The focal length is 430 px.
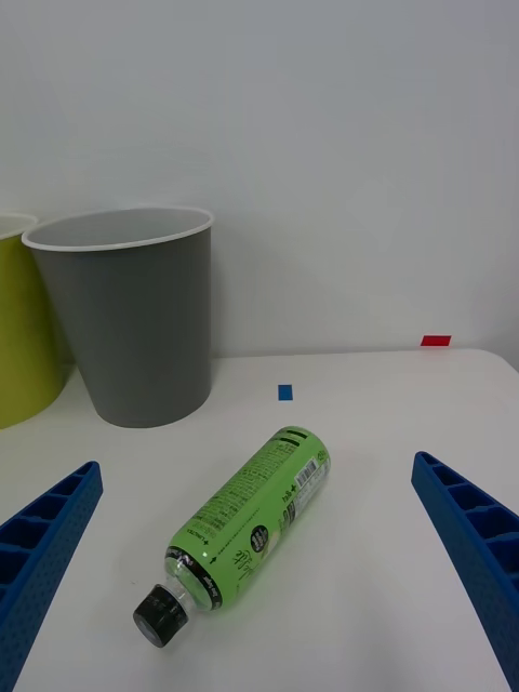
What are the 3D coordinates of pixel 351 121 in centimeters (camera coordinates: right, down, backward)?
(11.7, -27.6, -51.1)

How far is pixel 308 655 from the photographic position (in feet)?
0.951

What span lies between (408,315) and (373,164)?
0.737 ft

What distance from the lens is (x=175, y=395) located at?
508 mm

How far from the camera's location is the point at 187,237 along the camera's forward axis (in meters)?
0.422

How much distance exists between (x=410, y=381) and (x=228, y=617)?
1.283 ft

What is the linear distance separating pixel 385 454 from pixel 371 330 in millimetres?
242

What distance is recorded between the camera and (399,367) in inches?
24.36

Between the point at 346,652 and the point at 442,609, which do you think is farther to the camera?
the point at 442,609

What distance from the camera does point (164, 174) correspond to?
1.776ft

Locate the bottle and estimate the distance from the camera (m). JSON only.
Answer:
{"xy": [248, 519], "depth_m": 0.320}

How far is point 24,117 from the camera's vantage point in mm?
507

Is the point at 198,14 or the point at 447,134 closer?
the point at 198,14

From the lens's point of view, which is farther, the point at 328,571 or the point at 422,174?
the point at 422,174

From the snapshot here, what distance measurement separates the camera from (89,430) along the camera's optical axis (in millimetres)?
516

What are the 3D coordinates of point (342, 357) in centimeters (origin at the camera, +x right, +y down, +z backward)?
(13.3, 1.2, -65.0)

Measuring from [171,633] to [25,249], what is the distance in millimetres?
415

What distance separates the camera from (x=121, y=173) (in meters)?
0.540
